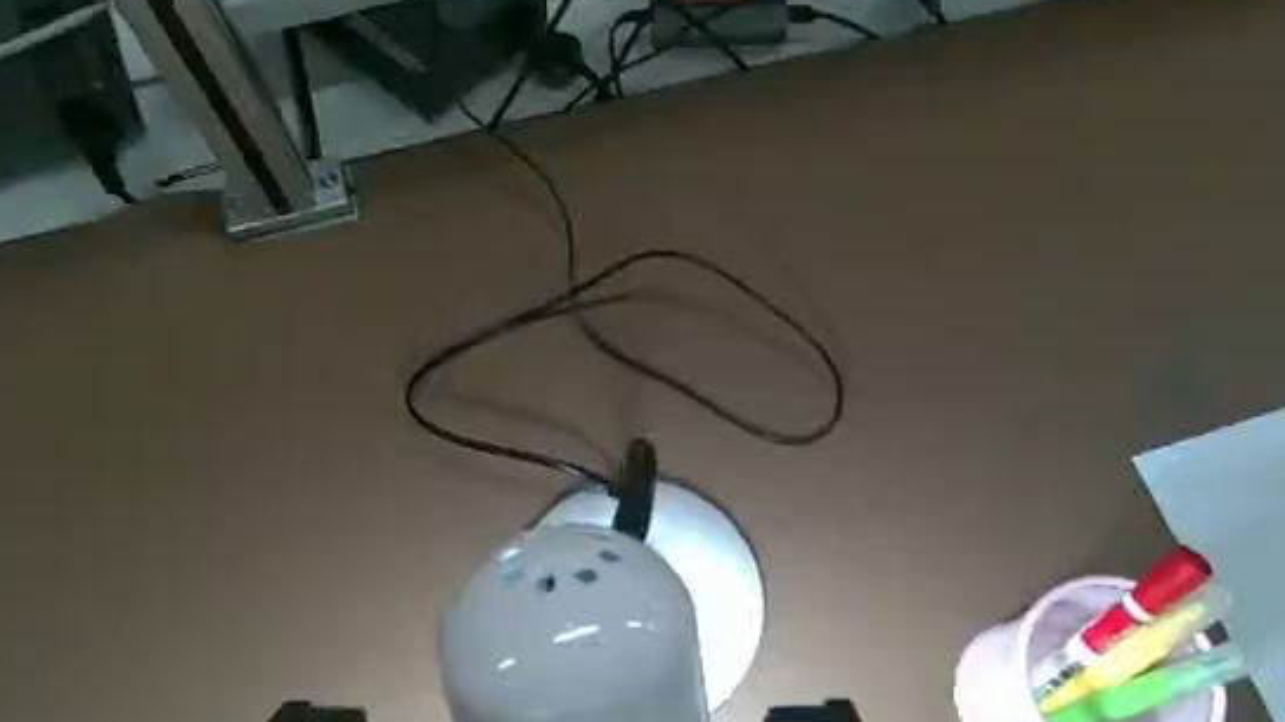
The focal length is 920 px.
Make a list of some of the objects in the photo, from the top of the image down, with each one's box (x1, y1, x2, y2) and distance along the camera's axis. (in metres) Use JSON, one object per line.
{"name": "red marker", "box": [1032, 547, 1212, 698], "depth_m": 0.386}
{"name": "yellow marker", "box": [1039, 597, 1219, 715], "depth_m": 0.406}

